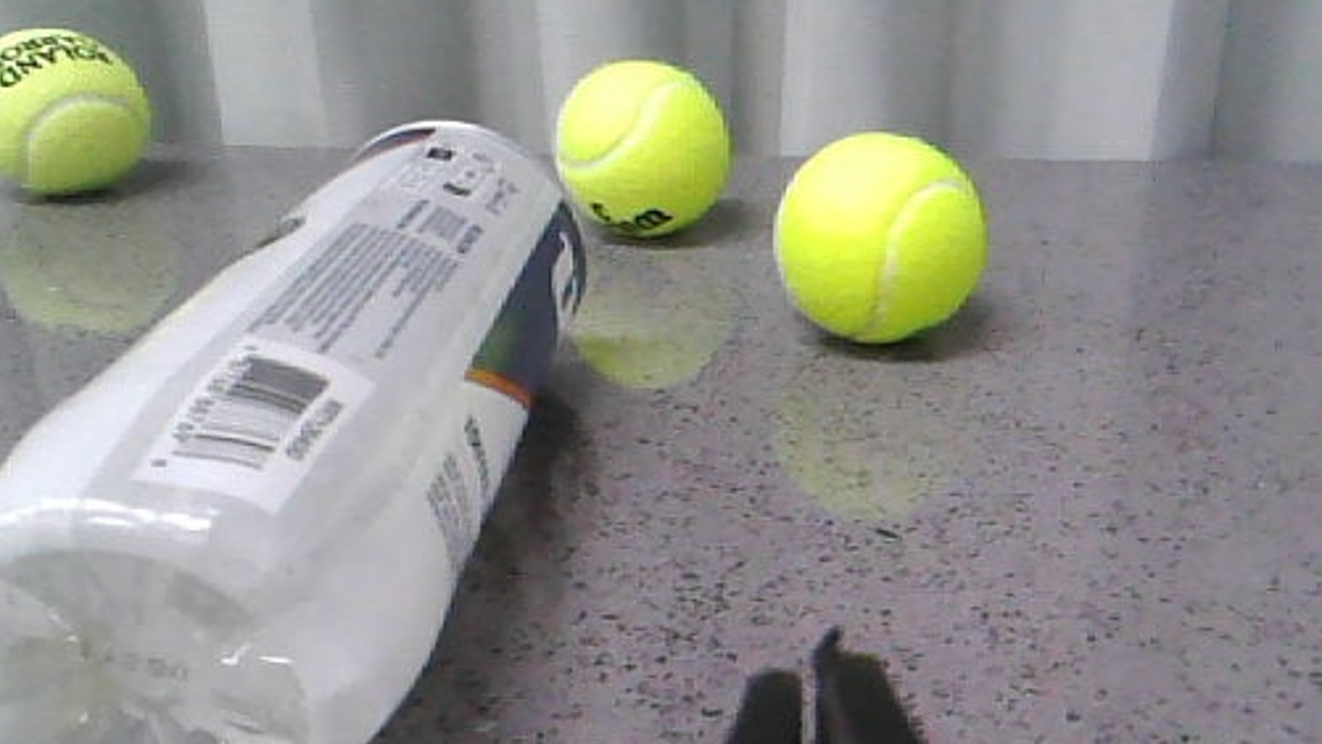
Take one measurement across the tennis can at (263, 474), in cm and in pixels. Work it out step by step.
Physical span ≈ 7.1 cm
Endpoints: (119, 356), (444, 622)
Apparent span = √((444 − 119)² + (622 − 356)²) = 420 px
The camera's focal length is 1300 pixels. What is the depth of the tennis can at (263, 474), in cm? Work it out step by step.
Distance from the camera = focal length × physical span / apparent span = 1300 × 7.1 / 420 = 22.0 cm
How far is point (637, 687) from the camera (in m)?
0.254
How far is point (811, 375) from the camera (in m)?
0.393
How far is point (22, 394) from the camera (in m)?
0.369
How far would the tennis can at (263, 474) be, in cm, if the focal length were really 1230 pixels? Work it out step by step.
Distance from the camera = focal length × physical span / apparent span = 1230 × 7.1 / 420 = 20.8 cm
